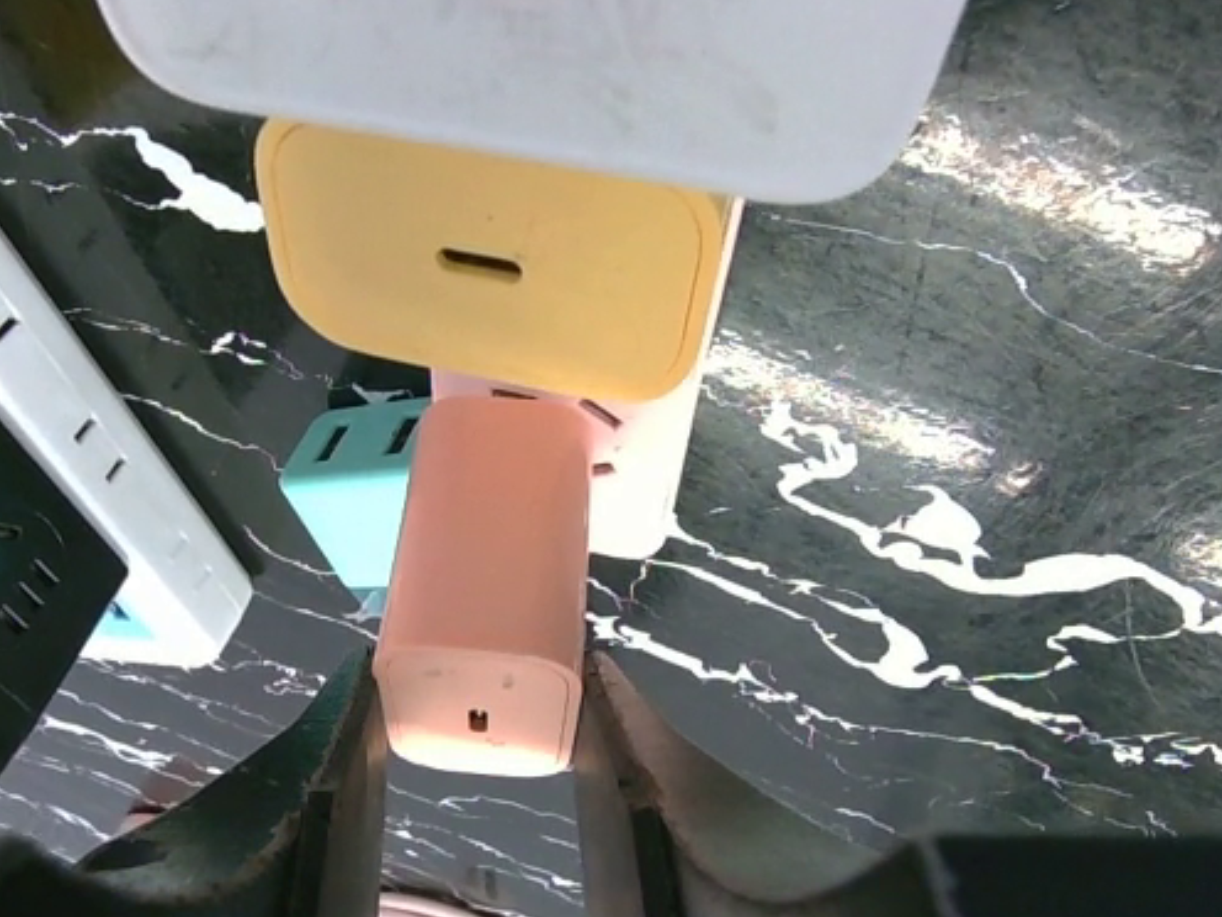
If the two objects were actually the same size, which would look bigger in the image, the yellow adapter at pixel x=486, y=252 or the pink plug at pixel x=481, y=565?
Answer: the yellow adapter
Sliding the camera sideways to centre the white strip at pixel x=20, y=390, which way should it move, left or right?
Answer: left
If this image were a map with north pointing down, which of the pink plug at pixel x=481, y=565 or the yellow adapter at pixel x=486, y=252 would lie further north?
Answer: the pink plug
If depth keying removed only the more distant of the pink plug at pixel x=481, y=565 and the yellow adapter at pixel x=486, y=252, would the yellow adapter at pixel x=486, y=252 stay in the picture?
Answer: yes
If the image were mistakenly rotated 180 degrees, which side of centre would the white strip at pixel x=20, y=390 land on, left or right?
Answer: right
